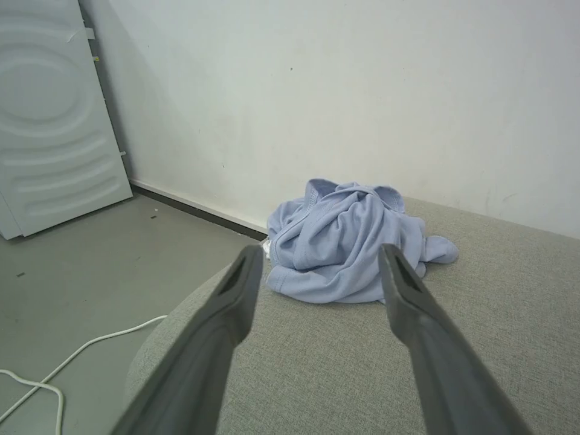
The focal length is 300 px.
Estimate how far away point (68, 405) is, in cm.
61.0
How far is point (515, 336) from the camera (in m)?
0.271
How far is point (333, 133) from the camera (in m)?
0.769
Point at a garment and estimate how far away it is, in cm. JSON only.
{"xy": [344, 244], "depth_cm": 31.7}
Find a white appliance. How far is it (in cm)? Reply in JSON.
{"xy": [31, 114], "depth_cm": 99.7}
